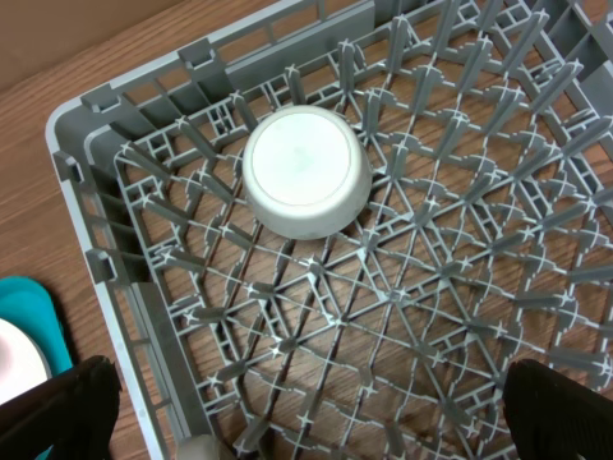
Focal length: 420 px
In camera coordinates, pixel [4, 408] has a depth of 6.8 centimeters.
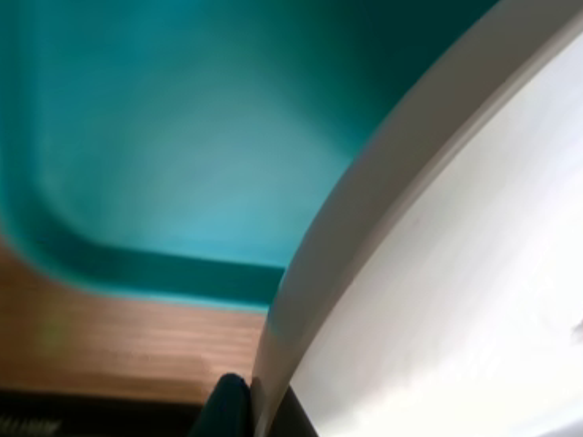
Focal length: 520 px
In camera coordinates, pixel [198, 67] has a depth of 16.8 centimeters.
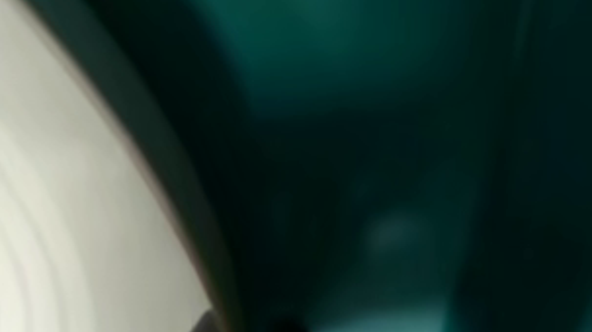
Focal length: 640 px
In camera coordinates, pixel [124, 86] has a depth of 8.8 centimeters.
